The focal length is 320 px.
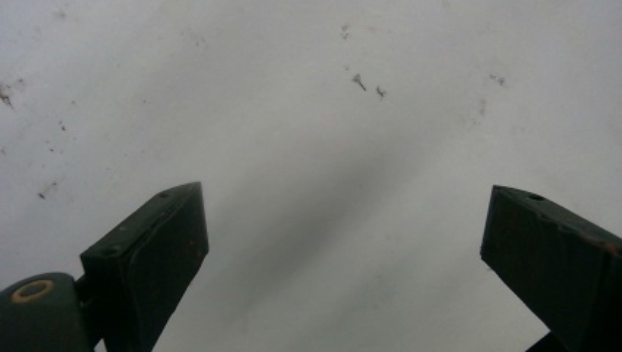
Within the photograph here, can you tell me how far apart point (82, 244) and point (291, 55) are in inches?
5.20

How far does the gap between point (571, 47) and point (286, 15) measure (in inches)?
5.62

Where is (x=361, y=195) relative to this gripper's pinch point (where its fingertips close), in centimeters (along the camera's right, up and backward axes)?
(1.6, -0.2, -4.9)

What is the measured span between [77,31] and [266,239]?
4.76 inches

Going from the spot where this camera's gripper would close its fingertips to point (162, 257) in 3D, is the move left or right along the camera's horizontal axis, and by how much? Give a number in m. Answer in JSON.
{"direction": "left", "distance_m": 0.043}

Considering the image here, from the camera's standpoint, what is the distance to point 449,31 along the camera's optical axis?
0.148m

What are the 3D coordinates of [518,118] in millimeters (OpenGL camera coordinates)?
(107, 30, -164)

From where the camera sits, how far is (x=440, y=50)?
15.0 cm

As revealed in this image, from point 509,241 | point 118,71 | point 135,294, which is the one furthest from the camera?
point 118,71

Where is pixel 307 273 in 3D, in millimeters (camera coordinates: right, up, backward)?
(-2, -51, -169)

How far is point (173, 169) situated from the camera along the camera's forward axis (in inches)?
5.80

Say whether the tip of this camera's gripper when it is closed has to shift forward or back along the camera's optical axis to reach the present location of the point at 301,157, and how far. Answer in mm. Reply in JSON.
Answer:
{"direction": "forward", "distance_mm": 40}

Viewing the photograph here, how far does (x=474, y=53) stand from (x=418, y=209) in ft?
0.266

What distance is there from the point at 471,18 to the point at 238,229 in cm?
15.0

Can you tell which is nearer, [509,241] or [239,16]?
[509,241]

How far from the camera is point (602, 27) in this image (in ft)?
0.519

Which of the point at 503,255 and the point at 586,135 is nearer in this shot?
the point at 503,255

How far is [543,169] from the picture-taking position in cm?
17.3

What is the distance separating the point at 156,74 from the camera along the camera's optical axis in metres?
0.136

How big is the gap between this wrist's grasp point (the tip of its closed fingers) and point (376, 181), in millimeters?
54

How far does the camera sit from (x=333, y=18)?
140 millimetres

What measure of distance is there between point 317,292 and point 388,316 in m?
0.045

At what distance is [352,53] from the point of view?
0.145m

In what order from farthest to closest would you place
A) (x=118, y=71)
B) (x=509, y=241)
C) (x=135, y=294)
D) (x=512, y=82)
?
(x=512, y=82)
(x=118, y=71)
(x=509, y=241)
(x=135, y=294)

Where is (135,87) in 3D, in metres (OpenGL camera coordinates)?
(-0.076, 0.039, -0.136)

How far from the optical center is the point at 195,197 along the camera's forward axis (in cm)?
9.0

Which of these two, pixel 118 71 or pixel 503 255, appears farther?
pixel 118 71
